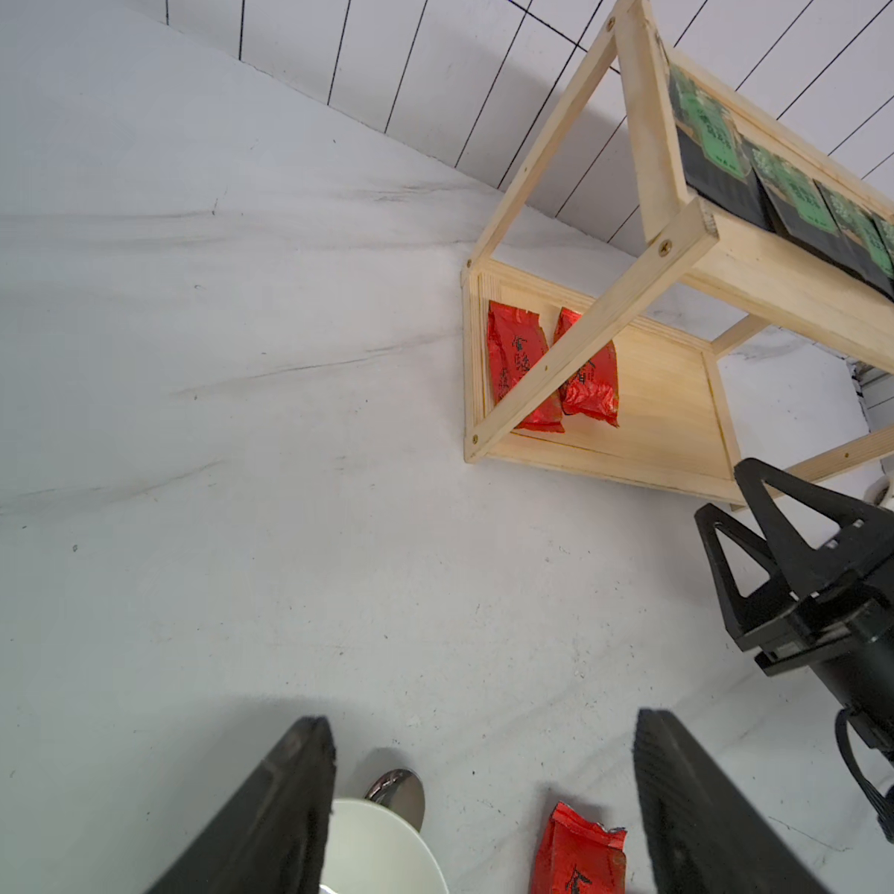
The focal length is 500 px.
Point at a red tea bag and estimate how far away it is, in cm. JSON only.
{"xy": [582, 851], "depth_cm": 29.4}
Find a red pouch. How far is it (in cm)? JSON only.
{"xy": [513, 337], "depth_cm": 38.8}
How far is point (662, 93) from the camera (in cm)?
24.6
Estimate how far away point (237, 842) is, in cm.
6.3
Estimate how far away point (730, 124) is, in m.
0.292
